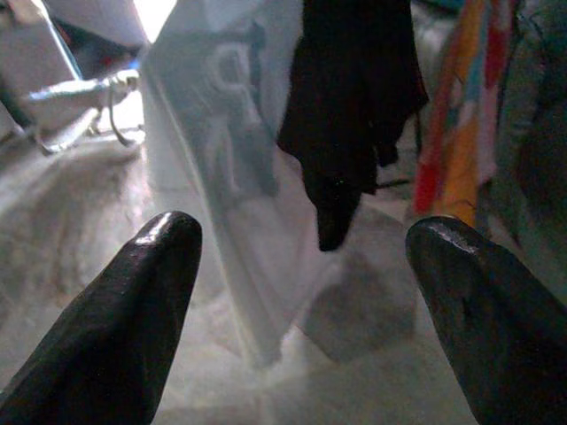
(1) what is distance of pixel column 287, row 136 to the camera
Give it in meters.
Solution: 0.535 m.
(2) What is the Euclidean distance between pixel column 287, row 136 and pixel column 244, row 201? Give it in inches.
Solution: 5.2 in.
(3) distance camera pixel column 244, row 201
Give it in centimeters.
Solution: 59.6 cm.
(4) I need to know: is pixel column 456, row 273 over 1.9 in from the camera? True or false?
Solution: True.
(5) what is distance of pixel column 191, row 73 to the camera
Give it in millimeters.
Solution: 490 mm.
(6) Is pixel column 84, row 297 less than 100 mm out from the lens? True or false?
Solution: True.
